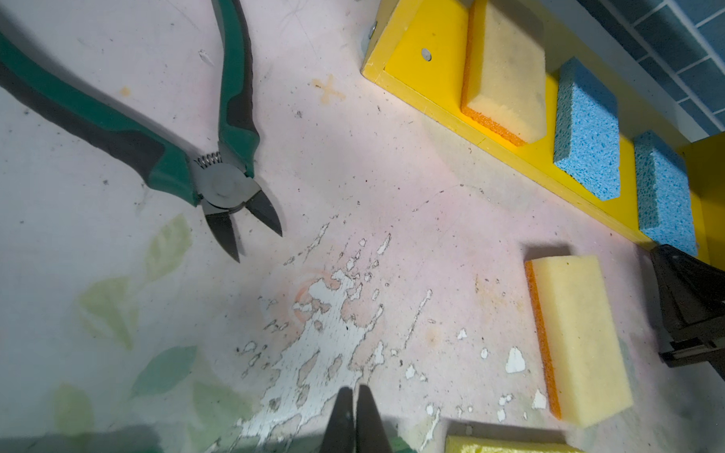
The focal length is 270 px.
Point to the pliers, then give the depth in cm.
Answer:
[225,185], 13.0 cm

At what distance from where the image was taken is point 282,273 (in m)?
0.146

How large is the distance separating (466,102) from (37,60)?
246 millimetres

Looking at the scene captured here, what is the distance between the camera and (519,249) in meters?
0.231

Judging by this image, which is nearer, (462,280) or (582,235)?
(462,280)

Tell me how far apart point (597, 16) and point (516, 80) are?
1.159ft

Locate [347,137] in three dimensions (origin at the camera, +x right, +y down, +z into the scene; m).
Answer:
(-0.011, -0.055, 0.184)

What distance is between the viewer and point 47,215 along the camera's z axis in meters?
0.110

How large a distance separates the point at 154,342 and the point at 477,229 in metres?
0.216

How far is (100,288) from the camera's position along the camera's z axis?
0.367 ft

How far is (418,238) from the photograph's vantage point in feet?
0.621

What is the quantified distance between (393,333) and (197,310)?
111 mm

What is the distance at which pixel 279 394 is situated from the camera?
0.428 feet

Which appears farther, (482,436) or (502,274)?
(502,274)

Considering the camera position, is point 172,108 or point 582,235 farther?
point 582,235

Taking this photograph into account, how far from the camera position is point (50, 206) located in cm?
11.2

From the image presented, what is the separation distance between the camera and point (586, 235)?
0.909 ft

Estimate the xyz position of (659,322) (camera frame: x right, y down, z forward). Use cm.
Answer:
(32.7, 9.9, 30.1)
